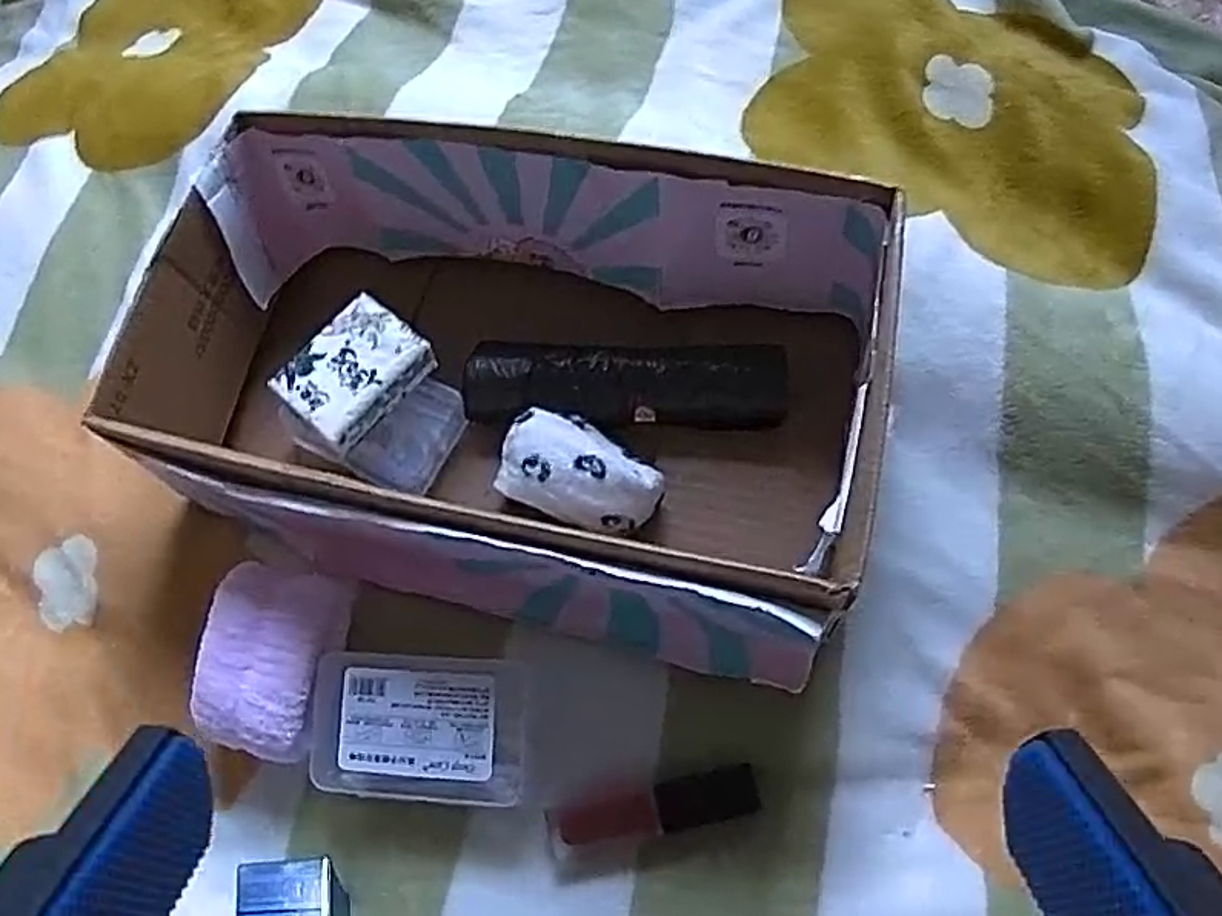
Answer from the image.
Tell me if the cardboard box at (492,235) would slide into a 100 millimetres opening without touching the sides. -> no
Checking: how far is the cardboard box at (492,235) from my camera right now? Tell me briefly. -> Measured from the camera, the cardboard box at (492,235) is 452 millimetres away.
